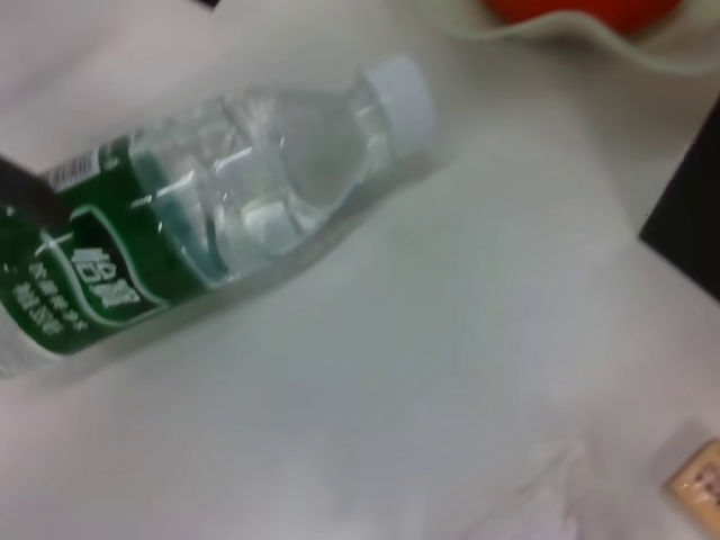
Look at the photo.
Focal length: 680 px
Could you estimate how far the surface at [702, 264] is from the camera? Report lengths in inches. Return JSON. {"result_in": 8.5}
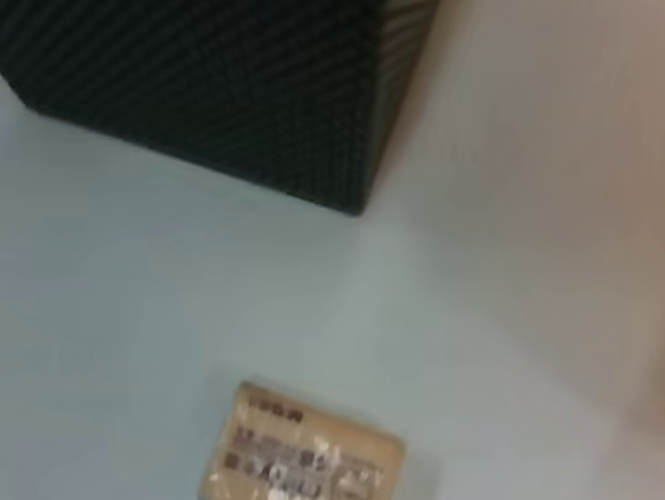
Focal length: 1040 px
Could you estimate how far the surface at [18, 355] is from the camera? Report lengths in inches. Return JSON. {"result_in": 7.7}
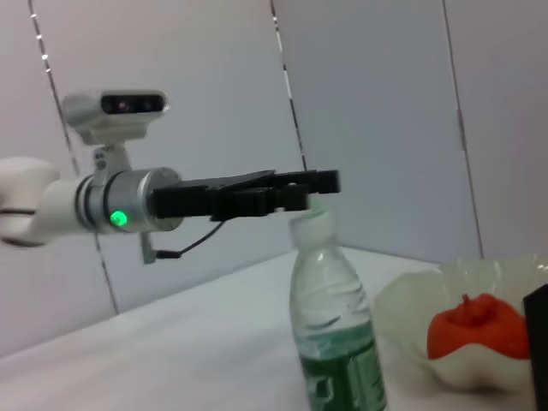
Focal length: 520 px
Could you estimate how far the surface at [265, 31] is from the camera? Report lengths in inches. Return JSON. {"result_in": 37.0}
